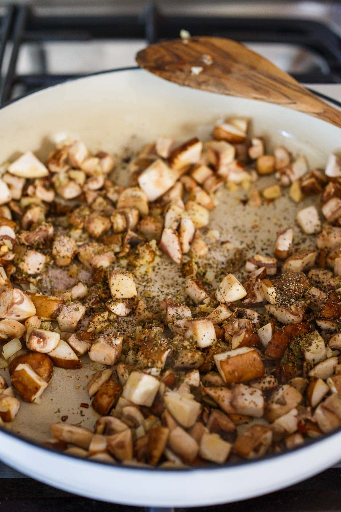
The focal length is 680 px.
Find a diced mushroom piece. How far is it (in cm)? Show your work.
Position in the image: (239, 365)
Endpoints: (216, 365), (262, 364)
Apparent span = √((262 - 216)² + (365 - 364)²) = 46 px
Actual span ≈ 2.6 cm
Distance = focal length × actual span / apparent span = 680 × 2.6 / 46 = 38.4 cm
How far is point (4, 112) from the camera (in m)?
0.465
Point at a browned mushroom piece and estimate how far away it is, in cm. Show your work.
Position in the image: (35, 363)
Endpoints: (12, 360), (52, 367)
Apparent span = √((52 - 12)² + (367 - 360)²) = 41 px
Actual span ≈ 2.4 cm
Distance = focal length × actual span / apparent span = 680 × 2.4 / 41 = 39.8 cm
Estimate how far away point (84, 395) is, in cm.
38.5
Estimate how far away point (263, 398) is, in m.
0.367
